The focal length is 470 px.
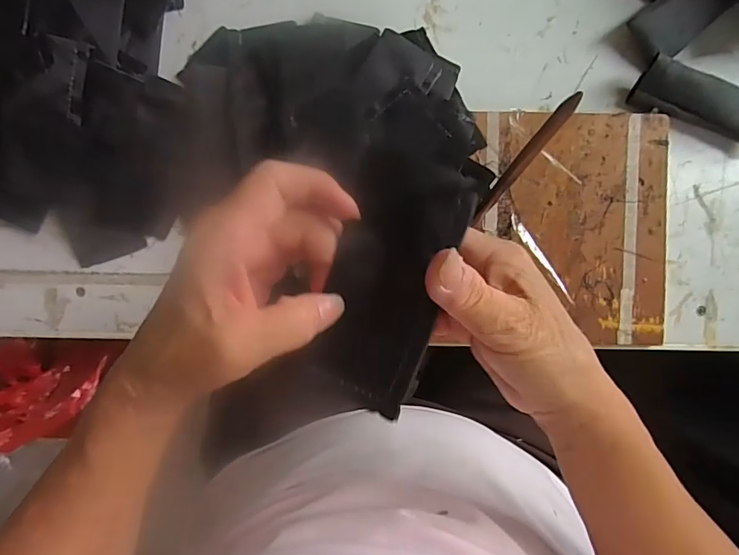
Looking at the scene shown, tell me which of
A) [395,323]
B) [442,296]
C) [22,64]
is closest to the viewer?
[442,296]

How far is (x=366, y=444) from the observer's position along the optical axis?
33.0 cm

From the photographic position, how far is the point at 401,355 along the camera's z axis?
0.708 ft

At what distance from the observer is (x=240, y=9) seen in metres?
0.380

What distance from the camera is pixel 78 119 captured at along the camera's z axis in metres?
0.354

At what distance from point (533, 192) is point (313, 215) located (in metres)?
0.216

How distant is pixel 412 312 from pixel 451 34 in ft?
0.868

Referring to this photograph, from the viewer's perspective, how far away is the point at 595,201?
1.157ft

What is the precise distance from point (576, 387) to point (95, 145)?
36.6 centimetres

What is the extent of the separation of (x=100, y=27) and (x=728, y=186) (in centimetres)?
49.7

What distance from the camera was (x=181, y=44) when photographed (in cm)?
38.4

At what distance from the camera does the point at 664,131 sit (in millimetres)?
349

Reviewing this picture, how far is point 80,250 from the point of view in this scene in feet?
1.255

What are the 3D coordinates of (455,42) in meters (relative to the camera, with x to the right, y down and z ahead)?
(0.069, -0.186, 0.370)

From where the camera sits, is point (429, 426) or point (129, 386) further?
point (429, 426)

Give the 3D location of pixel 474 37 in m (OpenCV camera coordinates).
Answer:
(0.084, -0.190, 0.369)

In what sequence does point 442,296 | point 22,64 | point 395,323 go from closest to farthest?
point 442,296 < point 395,323 < point 22,64

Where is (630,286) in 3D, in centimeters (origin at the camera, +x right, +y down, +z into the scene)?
(20.1, 0.7, 35.1)

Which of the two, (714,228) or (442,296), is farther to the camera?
(714,228)

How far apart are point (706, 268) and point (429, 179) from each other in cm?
29.1

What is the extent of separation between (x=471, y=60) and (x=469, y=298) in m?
0.249

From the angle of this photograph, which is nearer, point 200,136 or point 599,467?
point 599,467

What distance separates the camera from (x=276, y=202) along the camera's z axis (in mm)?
198
